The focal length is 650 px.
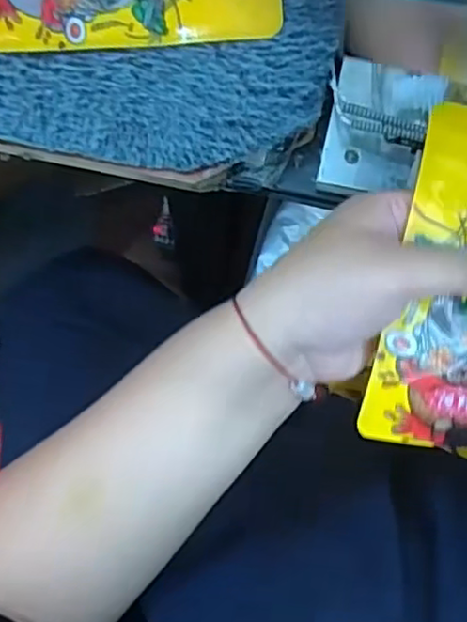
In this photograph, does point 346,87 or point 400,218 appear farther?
point 346,87

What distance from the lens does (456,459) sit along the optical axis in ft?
1.499

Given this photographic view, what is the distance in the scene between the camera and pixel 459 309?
1.041 feet

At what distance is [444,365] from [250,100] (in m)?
0.198

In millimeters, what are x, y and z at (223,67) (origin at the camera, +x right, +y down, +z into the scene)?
(-4, -147, 405)

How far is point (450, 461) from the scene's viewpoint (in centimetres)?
45.4

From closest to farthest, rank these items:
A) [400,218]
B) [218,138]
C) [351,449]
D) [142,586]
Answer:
[400,218] < [142,586] < [218,138] < [351,449]

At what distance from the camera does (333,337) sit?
29.7cm

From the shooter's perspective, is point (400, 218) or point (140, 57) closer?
point (400, 218)

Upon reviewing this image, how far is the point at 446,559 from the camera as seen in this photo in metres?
0.349

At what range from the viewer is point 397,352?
0.317 meters

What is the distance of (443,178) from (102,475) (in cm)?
22.1

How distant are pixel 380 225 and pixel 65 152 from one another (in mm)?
203

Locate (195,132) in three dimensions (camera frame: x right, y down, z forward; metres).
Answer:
(-0.020, -0.106, 0.401)

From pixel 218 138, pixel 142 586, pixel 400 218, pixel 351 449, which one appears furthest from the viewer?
pixel 351 449

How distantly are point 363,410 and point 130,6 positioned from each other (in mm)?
281

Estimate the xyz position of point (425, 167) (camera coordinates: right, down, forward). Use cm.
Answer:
(9.7, -7.1, 31.8)

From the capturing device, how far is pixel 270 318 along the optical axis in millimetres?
292

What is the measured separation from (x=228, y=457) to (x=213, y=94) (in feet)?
0.714

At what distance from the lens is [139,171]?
0.406 metres

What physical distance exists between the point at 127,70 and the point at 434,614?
358 mm

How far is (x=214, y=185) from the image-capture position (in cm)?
40.5
